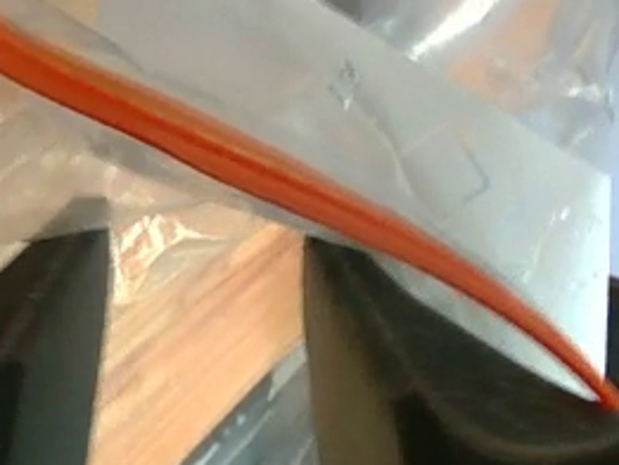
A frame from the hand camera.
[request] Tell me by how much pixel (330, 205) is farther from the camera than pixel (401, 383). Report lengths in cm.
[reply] 3 cm
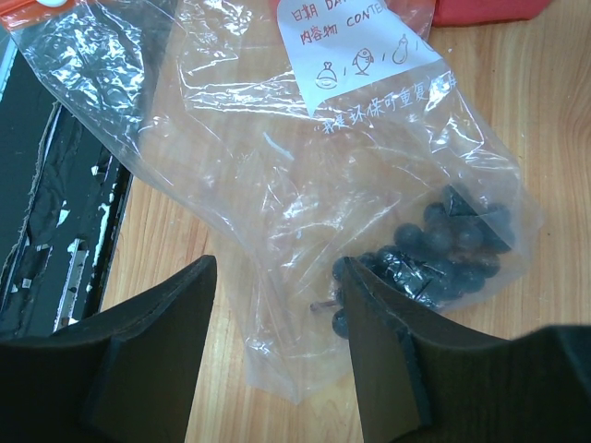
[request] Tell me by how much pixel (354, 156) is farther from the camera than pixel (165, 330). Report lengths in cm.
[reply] 18 cm
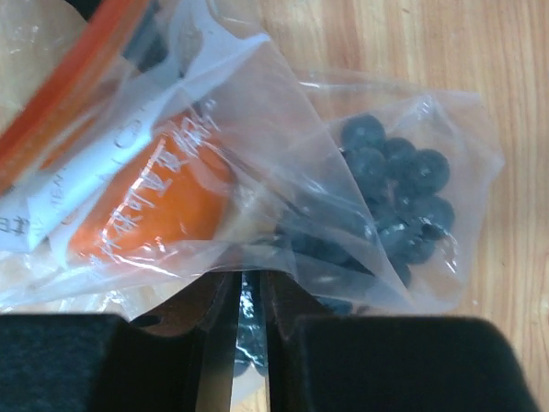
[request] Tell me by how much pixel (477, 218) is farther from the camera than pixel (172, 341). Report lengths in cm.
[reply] 13 cm
